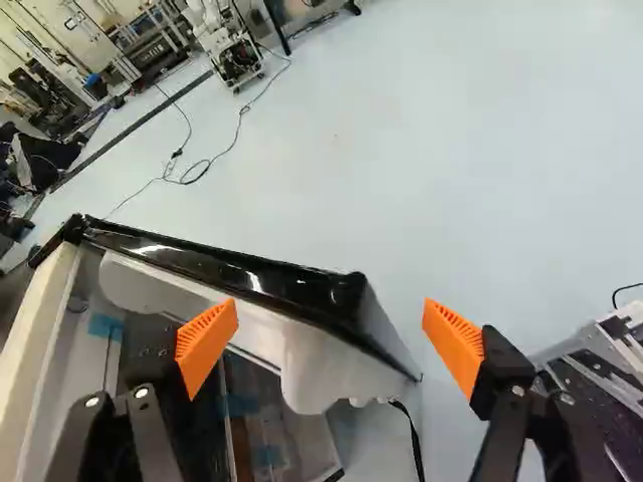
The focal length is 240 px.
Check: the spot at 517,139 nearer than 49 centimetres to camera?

no

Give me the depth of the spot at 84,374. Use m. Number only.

0.342

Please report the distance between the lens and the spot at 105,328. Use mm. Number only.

414

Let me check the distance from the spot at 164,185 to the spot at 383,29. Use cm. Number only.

253.5

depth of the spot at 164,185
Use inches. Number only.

86.2

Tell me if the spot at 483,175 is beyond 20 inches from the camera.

yes

